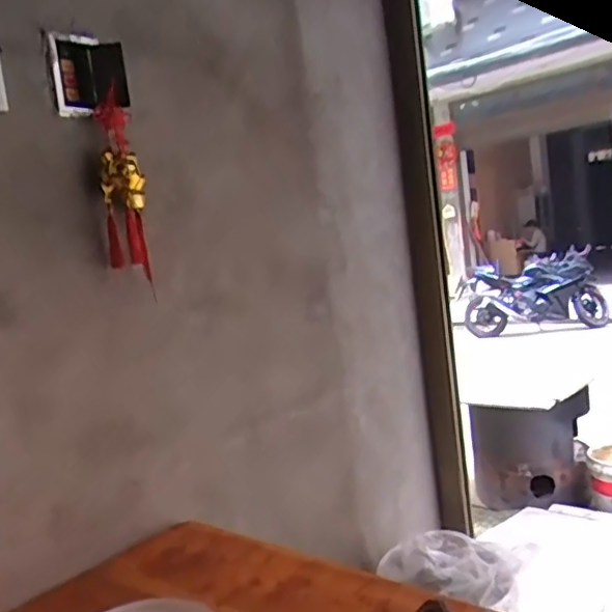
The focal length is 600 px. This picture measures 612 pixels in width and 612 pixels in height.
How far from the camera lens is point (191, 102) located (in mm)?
1219

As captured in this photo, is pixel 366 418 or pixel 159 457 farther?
pixel 366 418

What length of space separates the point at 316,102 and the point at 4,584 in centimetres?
105.8

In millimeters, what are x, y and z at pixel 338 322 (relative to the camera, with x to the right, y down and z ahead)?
(73, 36, 1350)

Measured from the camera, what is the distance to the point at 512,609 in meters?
1.23

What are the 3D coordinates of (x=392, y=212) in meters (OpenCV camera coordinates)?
(0.227, -0.246, 1.576)

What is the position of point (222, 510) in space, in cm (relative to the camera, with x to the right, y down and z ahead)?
(-15.6, 38.3, 112.6)

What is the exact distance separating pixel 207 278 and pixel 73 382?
1.075ft

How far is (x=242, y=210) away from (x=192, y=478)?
0.56m

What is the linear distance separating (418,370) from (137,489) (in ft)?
2.91

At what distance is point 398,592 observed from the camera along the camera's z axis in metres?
0.74

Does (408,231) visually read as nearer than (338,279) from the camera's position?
No

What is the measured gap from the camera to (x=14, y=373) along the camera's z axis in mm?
824

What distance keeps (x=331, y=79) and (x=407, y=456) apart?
0.92 m

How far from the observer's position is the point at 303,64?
1306mm

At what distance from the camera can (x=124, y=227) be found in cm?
94.0

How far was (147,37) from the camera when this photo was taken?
110.7cm

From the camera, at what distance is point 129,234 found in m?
0.94

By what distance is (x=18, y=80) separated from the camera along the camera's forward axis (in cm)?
85.5

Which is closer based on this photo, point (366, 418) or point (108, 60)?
point (108, 60)

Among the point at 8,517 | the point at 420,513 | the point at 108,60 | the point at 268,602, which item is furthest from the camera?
the point at 420,513

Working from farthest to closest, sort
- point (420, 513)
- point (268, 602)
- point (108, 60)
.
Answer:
point (420, 513) > point (108, 60) > point (268, 602)

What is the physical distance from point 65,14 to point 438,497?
134.9cm
